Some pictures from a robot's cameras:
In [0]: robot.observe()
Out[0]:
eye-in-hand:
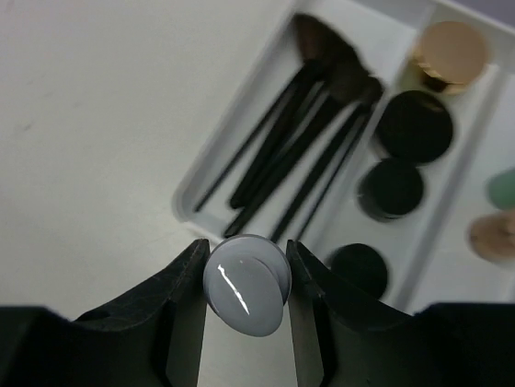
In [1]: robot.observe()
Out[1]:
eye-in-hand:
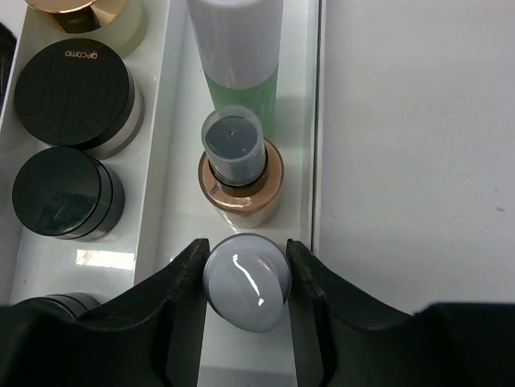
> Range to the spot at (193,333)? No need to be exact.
Depth: 4 inches.
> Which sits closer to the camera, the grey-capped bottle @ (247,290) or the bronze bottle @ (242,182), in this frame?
the grey-capped bottle
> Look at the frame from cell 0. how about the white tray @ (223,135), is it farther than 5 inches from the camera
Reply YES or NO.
YES
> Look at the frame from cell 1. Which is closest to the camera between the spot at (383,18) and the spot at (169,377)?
The spot at (169,377) is closer.
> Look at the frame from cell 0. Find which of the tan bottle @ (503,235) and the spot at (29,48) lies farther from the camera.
The spot at (29,48) sits farther back.
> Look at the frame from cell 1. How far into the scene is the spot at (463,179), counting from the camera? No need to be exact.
Looks like 8 inches.
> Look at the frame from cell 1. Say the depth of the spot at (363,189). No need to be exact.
Roughly 8 inches.
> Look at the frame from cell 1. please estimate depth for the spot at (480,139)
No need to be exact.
The depth is 8 inches.
